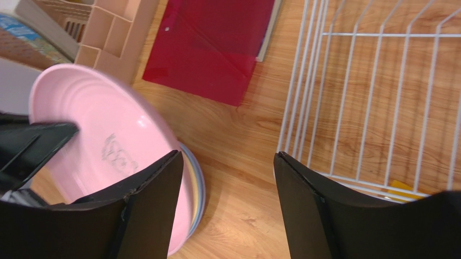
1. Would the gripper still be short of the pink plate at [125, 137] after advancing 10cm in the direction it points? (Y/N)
N
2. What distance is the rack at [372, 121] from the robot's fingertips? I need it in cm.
26.0
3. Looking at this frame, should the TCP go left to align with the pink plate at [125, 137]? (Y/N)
Y
